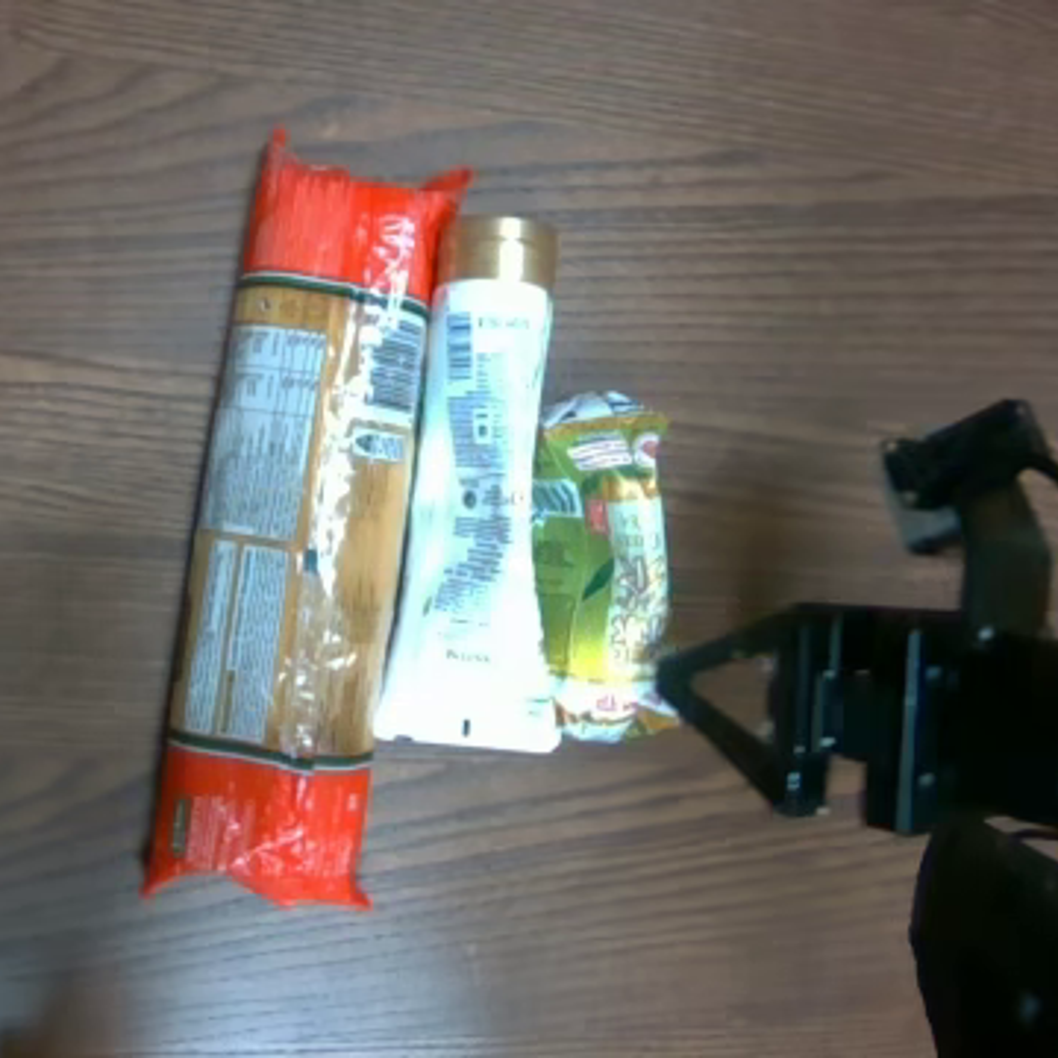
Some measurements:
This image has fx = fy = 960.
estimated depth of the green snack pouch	15 in
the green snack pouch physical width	2 in
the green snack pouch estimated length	5 in
